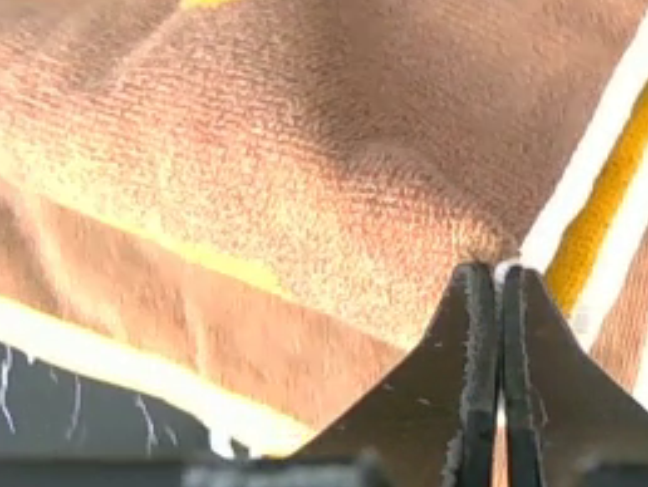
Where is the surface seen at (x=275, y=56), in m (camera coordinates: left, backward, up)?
(0.008, -0.178, 0.033)

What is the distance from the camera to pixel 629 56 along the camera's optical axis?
0.535 feet

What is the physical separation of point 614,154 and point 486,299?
50 mm

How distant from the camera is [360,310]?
0.549 ft

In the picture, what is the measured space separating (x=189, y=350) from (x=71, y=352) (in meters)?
0.05

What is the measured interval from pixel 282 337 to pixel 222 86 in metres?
0.11

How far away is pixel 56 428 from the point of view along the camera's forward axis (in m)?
0.36

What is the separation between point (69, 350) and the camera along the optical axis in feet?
1.06

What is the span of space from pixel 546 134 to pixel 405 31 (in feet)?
0.12

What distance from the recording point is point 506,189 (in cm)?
15.8

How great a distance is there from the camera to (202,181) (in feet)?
0.59

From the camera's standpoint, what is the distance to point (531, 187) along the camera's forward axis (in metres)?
0.16

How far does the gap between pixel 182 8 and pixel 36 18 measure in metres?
0.04

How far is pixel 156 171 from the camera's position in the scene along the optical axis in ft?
0.61

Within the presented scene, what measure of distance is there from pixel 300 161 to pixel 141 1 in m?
0.07

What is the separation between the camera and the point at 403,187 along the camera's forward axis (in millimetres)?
161

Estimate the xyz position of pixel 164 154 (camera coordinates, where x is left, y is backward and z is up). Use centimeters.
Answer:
(2.8, -18.3, 1.6)

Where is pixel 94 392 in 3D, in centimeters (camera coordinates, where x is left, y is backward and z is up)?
(7.3, -34.7, -4.8)
